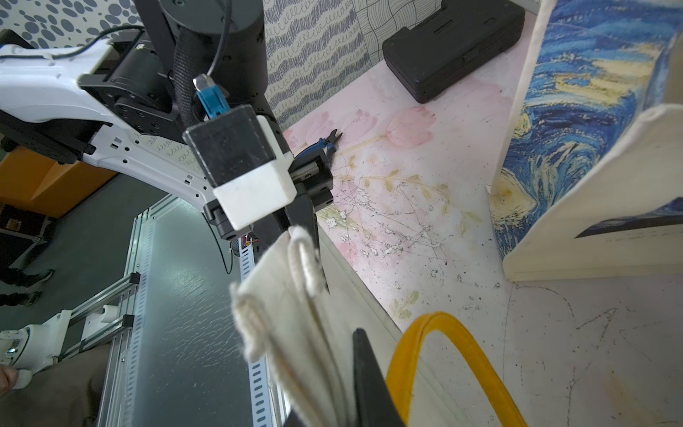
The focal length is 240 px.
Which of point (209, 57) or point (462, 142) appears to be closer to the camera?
point (209, 57)

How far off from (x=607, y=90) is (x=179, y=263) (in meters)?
0.86

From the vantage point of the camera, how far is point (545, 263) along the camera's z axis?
1.092ft

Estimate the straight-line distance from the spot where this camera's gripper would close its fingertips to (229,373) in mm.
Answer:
514

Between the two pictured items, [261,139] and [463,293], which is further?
[463,293]

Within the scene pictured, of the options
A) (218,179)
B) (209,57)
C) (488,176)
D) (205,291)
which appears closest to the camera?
(218,179)

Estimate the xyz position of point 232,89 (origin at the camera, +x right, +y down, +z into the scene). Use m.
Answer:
(-0.078, -0.082, 0.175)

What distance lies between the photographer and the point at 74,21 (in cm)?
45.1

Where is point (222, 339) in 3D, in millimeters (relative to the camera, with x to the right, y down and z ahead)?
(-252, 265, 521)

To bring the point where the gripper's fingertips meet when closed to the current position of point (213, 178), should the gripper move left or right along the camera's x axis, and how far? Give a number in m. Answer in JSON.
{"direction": "left", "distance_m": 0.053}

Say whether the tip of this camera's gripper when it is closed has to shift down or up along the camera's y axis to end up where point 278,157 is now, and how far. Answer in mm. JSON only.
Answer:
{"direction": "up", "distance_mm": 73}

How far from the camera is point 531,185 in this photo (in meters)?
0.31

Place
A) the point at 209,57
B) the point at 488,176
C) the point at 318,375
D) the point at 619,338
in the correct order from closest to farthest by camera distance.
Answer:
the point at 318,375 < the point at 209,57 < the point at 619,338 < the point at 488,176

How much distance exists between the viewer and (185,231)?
72.7cm

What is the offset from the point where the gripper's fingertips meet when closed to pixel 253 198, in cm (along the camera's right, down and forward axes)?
(-3.9, -5.5, 1.2)

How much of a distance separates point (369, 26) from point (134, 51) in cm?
58.3

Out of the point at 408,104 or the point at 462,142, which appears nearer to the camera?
the point at 462,142

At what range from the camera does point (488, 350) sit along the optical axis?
1.086 feet

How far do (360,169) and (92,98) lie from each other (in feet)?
1.40

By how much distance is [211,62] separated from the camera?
15.6 cm

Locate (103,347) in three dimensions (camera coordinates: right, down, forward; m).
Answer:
(-0.666, 0.366, 0.676)

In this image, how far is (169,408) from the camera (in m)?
0.51

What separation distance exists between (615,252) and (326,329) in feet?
1.41

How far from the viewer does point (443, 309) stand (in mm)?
371

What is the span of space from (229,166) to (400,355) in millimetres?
98

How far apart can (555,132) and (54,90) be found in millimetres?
483

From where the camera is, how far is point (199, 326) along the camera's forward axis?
1.840ft
